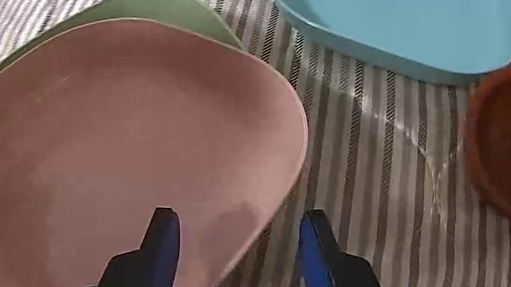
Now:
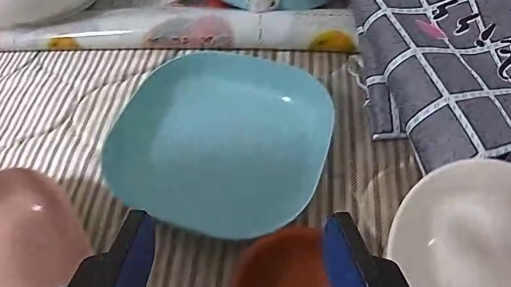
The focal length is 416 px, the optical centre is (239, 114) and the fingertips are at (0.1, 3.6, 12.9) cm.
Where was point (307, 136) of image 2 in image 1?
out of view
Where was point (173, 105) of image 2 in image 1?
out of view
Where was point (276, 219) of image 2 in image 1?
[493, 60]
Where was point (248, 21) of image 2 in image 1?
out of view
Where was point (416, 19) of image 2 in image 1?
out of view
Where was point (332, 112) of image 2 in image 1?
out of view
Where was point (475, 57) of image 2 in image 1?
out of view
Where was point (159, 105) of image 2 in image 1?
out of view
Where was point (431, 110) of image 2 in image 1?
out of view
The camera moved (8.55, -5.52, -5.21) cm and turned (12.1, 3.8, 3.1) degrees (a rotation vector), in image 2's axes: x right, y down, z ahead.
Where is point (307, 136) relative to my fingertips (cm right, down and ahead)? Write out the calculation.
In image 1: out of view, so can't triangulate
Depth by eye ≈ 28.1 cm
Right of the camera = (x − centre x) × depth ÷ focal length = (307 − 239) × 28.1 ÷ 416 = 4.6 cm
Down from the camera = (y − centre y) × depth ÷ focal length = (136 − 114) × 28.1 ÷ 416 = 1.5 cm
Offset = (right, down, depth) − fingertips = (4.6, 1.5, 28.1) − (0.1, 3.6, 12.9) = (4.5, -2.1, 15.2) cm
Is that point where the fingertips would close? no
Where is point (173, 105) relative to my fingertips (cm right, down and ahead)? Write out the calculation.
In image 1: out of view, so can't triangulate
Depth by eye ≈ 31.4 cm
Right of the camera = (x − centre x) × depth ÷ focal length = (173 − 239) × 31.4 ÷ 416 = -5.0 cm
Down from the camera = (y − centre y) × depth ÷ focal length = (105 − 114) × 31.4 ÷ 416 = -0.7 cm
Offset = (right, down, depth) − fingertips = (-5.0, -0.7, 31.4) − (0.1, 3.6, 12.9) = (-5.1, -4.3, 18.5) cm
Is that point where the fingertips would close? no
